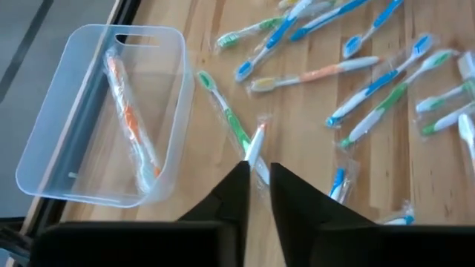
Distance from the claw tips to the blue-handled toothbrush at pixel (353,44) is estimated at 30.0cm.
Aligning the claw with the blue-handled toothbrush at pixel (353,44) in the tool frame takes 14.6cm right and 6.1cm up.
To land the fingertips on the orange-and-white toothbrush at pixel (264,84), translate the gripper 2.4cm right, 0.8cm up and 23.4cm forward.
